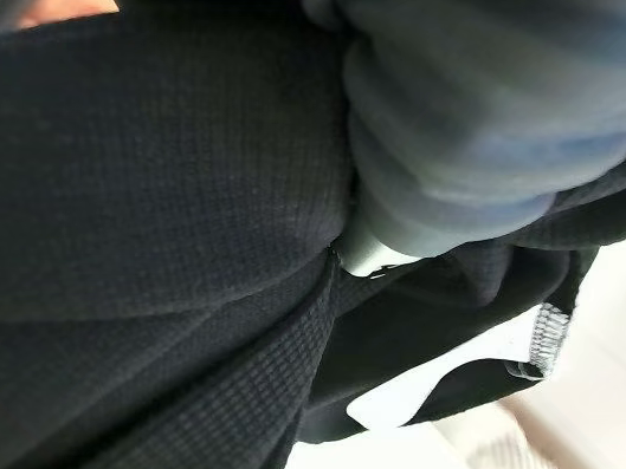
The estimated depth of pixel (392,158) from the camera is 6.6 cm.
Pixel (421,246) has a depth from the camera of 7.0 cm.
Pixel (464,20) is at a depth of 4.9 cm.
